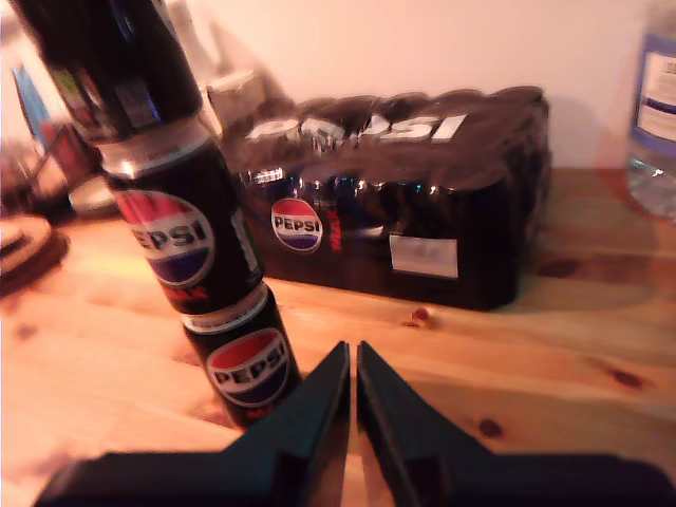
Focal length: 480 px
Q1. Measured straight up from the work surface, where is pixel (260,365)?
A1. Around 6.4 cm

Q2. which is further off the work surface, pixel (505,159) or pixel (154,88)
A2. Pixel (154,88)

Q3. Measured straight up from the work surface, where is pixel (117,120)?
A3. Around 24.3 cm

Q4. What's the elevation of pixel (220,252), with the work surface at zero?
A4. Around 15.7 cm

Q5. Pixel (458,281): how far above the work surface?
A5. Around 3.1 cm

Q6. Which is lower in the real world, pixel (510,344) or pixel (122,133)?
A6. Pixel (510,344)

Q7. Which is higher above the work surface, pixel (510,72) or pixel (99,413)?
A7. Pixel (510,72)

